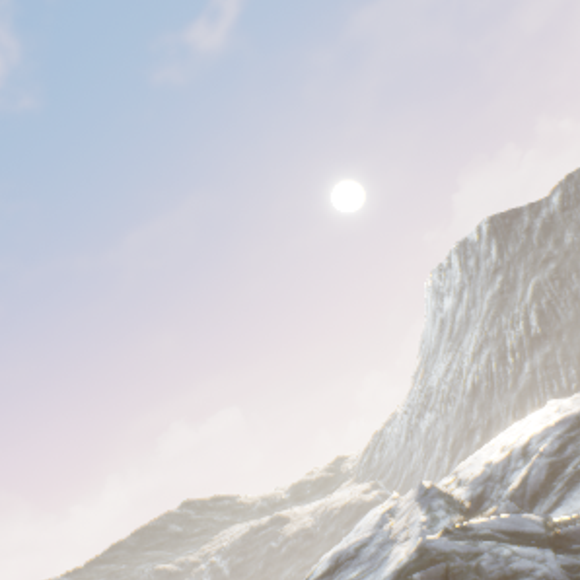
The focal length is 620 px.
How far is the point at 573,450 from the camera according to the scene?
3616cm

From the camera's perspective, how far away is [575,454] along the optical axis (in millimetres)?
35911

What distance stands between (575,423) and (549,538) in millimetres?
12736

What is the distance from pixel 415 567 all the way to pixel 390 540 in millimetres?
5677

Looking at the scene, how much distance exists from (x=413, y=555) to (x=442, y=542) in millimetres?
1370

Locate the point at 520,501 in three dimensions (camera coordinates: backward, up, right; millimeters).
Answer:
(-34642, -10285, 10683)

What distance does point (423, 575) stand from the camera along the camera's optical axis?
2596cm

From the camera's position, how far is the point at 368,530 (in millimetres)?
35131

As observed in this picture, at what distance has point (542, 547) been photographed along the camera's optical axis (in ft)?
86.8

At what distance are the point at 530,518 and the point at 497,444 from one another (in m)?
14.3

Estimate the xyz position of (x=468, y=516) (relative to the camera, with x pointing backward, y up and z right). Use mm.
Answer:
(-35596, -11544, 8480)

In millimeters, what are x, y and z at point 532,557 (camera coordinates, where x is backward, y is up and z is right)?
(-25300, -9462, 8128)

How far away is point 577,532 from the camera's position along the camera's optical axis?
26.7 meters

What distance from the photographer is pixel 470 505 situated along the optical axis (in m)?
37.1

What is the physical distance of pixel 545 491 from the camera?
113 feet

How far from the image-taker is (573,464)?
35.1 metres
